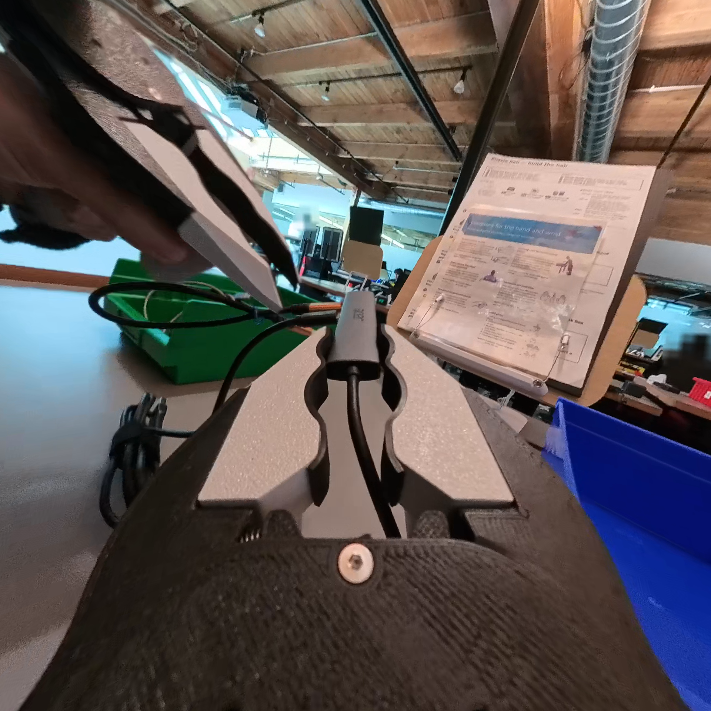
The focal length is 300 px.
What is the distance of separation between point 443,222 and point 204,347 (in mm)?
821

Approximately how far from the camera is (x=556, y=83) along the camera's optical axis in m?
2.618

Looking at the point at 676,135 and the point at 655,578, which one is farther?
the point at 676,135

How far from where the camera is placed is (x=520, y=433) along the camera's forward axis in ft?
1.665

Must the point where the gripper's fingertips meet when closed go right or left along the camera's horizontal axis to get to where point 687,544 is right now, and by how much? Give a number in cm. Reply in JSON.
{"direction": "right", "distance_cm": 35.0}

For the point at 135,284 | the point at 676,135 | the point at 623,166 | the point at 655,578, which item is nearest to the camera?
the point at 135,284

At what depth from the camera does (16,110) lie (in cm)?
12.0

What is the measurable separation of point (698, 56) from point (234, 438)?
471.6cm

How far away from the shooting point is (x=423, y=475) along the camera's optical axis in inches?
2.66

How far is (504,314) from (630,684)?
498mm

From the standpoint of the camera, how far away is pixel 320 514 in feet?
0.742

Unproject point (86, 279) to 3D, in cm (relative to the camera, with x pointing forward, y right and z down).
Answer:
(58.4, -52.8, -15.0)

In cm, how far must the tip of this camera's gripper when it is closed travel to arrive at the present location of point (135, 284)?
19.5

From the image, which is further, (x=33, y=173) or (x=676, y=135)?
(x=676, y=135)

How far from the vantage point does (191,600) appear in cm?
4.5

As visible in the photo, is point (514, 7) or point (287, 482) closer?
point (287, 482)

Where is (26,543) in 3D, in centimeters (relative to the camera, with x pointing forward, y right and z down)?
(15.4, -16.9, 9.7)

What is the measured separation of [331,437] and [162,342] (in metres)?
0.206

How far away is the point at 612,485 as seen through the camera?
347 millimetres

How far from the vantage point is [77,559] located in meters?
0.153

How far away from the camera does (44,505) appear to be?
0.174m

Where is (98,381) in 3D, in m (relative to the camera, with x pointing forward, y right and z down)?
(0.303, -0.261, 0.027)

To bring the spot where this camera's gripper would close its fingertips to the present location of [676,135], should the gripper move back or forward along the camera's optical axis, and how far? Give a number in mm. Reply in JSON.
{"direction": "forward", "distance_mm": 2657}

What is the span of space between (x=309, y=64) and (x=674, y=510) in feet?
18.078

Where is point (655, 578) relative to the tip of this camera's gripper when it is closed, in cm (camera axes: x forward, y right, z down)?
(10.9, 26.3, 21.0)

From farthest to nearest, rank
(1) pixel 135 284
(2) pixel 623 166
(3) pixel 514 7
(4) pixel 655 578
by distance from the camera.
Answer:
(3) pixel 514 7, (2) pixel 623 166, (4) pixel 655 578, (1) pixel 135 284

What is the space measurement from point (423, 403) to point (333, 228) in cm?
314.7
